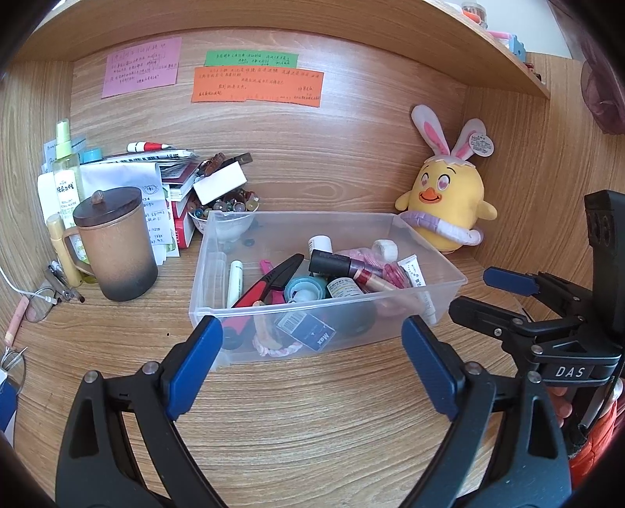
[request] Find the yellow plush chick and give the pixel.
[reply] (445, 203)
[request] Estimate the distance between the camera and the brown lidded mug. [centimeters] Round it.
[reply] Around 18cm.
